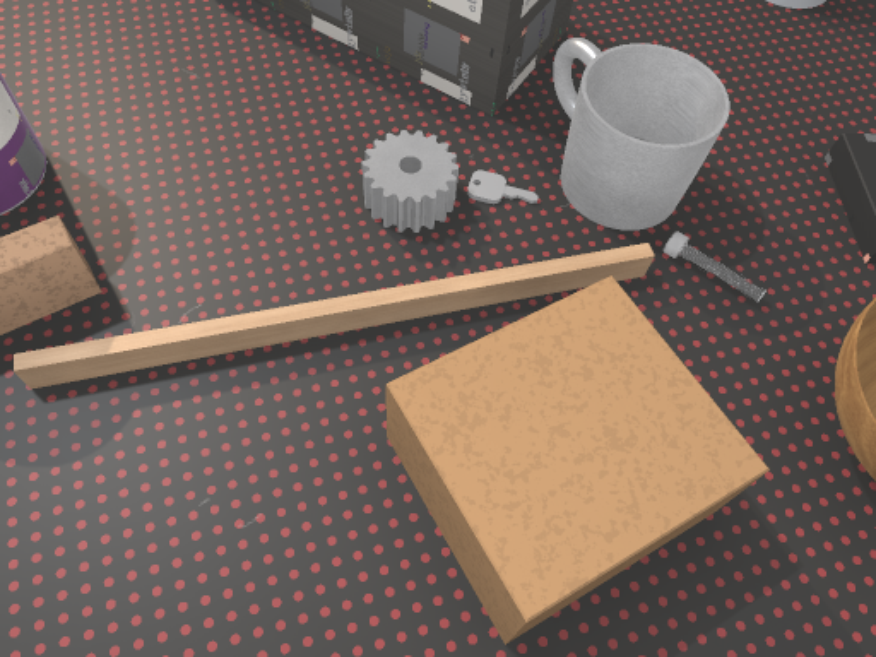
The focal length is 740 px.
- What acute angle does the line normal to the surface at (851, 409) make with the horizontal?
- 10 degrees.
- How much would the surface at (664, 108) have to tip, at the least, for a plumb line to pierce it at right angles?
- 87 degrees.
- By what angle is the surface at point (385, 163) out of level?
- 0 degrees.
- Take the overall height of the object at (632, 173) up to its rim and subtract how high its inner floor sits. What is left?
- 5.6 cm.
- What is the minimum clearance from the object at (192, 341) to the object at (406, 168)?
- 4.2 cm.
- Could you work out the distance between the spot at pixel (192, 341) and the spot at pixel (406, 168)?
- 13.9 cm.
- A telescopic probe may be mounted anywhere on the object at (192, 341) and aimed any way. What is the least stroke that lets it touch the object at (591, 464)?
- 2.7 cm.
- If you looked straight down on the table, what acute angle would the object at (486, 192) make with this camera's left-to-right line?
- 16 degrees.
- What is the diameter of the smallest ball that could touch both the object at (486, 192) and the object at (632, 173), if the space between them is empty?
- 1.6 cm.
